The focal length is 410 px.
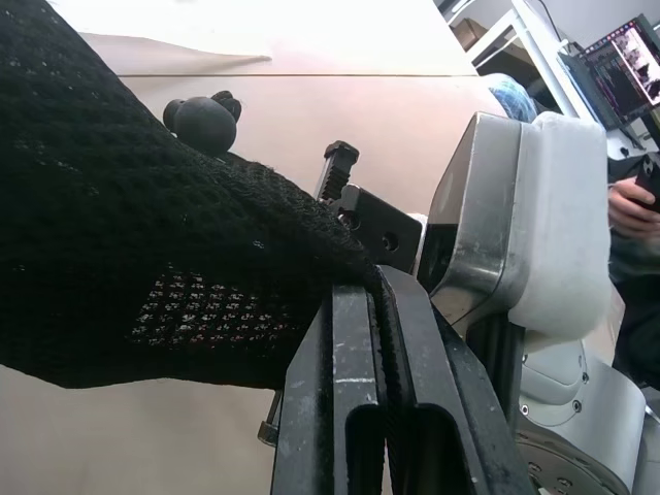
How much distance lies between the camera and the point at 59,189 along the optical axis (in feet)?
0.227

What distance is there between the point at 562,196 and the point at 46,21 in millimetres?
111

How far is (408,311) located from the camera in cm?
7.2

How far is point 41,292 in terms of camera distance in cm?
7.9

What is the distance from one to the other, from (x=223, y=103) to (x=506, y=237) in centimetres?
10.4

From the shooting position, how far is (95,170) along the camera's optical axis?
0.237 feet

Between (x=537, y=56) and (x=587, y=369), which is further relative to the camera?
(x=537, y=56)

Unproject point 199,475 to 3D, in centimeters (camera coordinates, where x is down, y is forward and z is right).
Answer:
(8.9, 15.8, -5.2)

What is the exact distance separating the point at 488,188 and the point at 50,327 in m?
0.100

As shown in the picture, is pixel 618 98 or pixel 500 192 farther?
pixel 618 98

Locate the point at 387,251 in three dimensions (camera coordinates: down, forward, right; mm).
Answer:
(1, 131, 18)

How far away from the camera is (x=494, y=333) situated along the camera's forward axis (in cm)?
9.1

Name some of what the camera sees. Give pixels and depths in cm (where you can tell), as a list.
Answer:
- pouch [133,226]: 7.5 cm
- round black cord stopper [205,123]

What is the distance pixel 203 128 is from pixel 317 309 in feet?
0.253

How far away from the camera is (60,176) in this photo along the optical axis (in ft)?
0.229

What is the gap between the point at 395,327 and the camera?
0.230 feet

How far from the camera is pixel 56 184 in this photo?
0.069m
